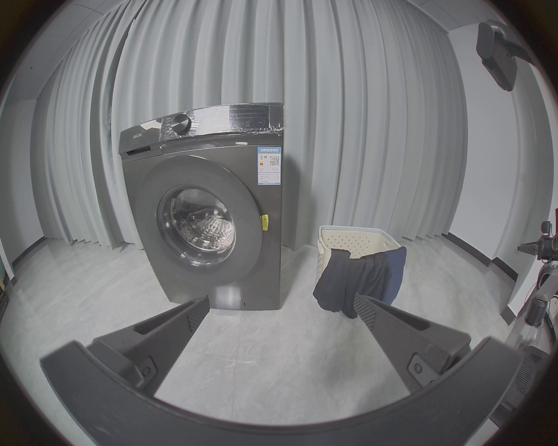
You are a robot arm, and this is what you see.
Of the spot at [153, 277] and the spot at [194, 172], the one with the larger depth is the spot at [153, 277].
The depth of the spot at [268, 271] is 57 cm.
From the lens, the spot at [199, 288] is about 60 cm away.
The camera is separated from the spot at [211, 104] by 75 cm.
